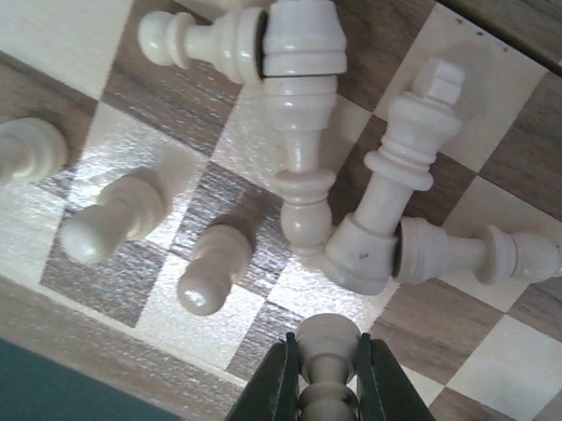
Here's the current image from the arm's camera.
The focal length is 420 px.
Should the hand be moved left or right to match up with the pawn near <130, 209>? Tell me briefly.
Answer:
Left, I think.
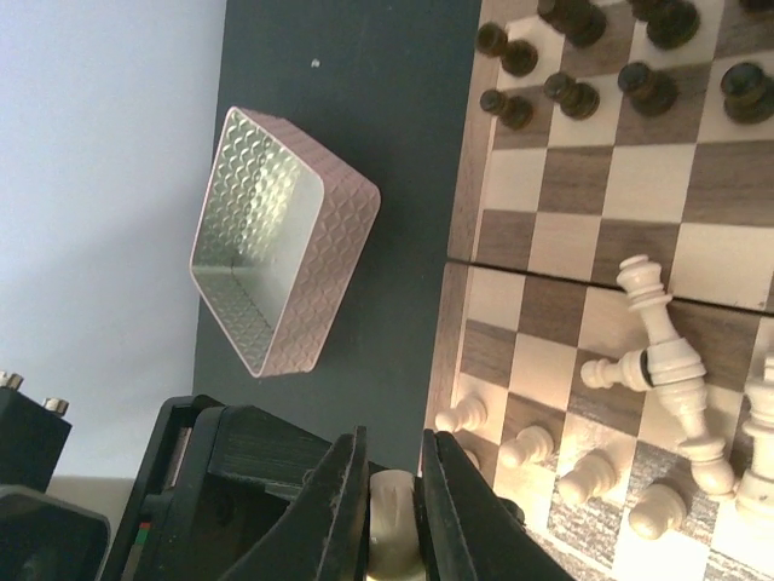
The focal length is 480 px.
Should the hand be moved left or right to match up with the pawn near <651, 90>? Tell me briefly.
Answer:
Right, I think.
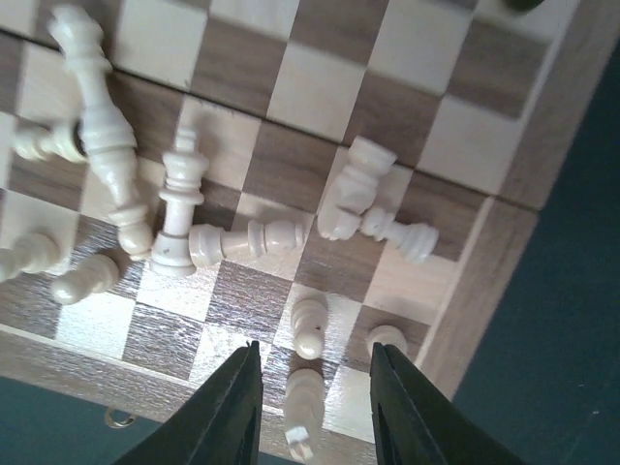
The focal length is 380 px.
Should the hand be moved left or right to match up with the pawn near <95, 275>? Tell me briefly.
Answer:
Left, I think.
